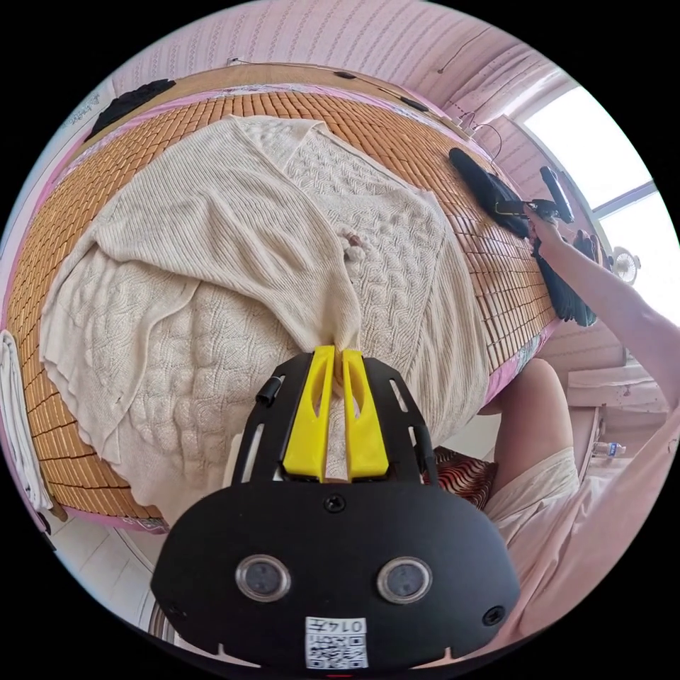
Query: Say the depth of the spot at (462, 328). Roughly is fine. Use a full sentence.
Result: The distance from the camera to the spot at (462, 328) comes out to 233 millimeters.
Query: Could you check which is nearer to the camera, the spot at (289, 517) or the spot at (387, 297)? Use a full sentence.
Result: Measured from the camera, the closer of the spot at (289, 517) and the spot at (387, 297) is the spot at (289, 517).
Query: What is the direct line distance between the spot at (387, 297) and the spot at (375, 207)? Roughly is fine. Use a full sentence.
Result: The estimated distance from the spot at (375, 207) to the spot at (387, 297) is 135 millimeters.
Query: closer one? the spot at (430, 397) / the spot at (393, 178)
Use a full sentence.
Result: In the comparison between the spot at (430, 397) and the spot at (393, 178), the closer to the camera is the spot at (430, 397).
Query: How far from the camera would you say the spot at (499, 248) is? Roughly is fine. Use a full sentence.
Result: The z-distance from the camera to the spot at (499, 248) is 327 millimeters.
